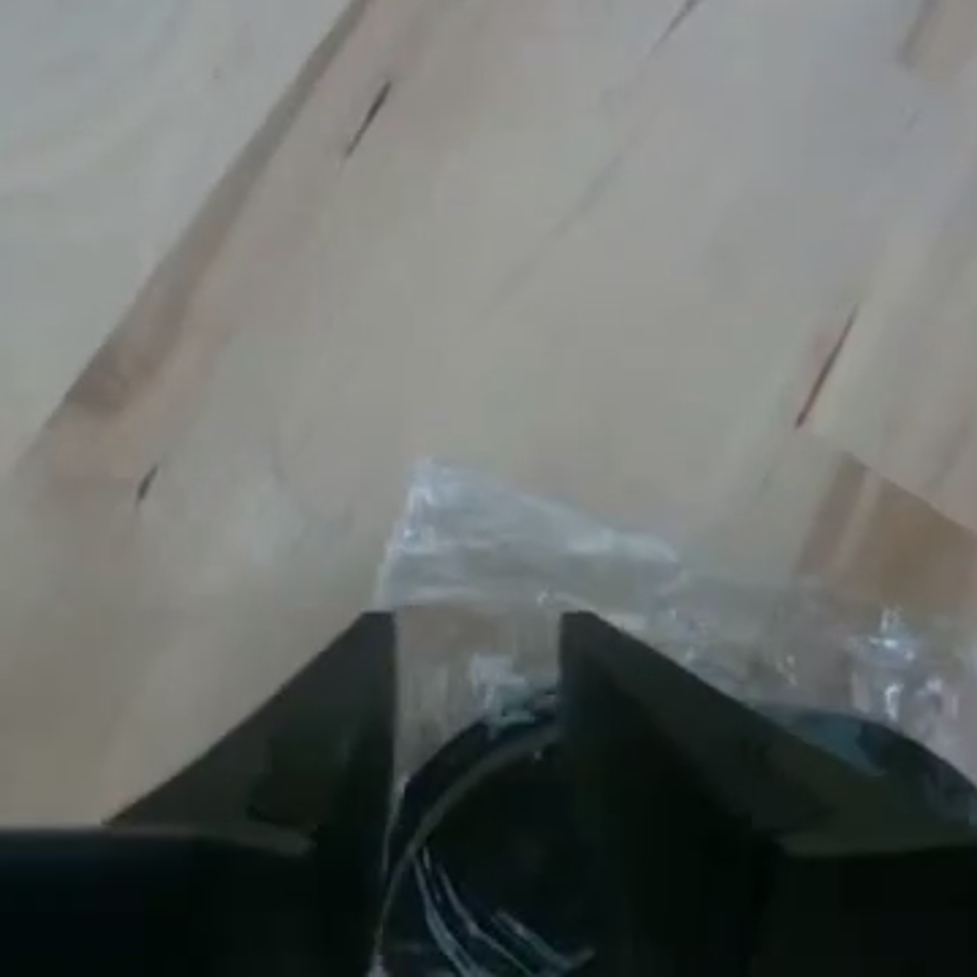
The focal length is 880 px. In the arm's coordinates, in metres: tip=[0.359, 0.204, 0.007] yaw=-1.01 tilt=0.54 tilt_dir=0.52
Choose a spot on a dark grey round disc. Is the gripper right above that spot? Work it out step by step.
Dark grey round disc: at (492, 858)
Where the gripper would land: (481, 652)
Gap right in the image ≈ 0.001 m
Gap up in the image ≈ -0.028 m
Image right, in the arm's axes = (cos(yaw), sin(yaw)) = (cos(-1.01), sin(-1.01)) = (0.532, -0.847)
Image up, in the arm's axes = (-sin(yaw), cos(yaw)) = (0.847, 0.532)
Move = gap right × image right + gap up × image up = 0.001 × (0.532, -0.847) + (-0.028) × (0.847, 0.532) = (-0.023, -0.016) m
Target = tip + move = (0.359, 0.204) + (-0.023, -0.016) = (0.336, 0.188) m
Distance to move = √((-0.023)² + (-0.016)²) = 0.028 m
Lined up (within 0.02 m)? 0.028 ≥ 0.02, so no
